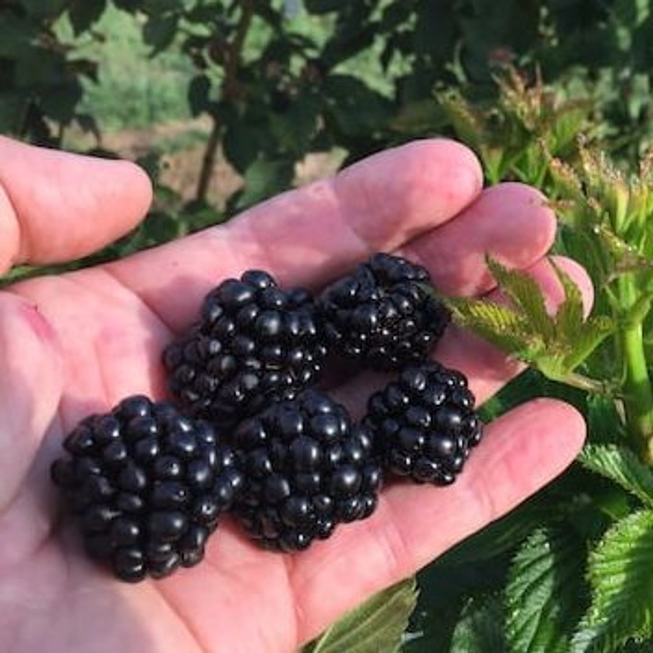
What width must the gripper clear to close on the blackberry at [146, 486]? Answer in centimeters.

About 2.6 centimeters.

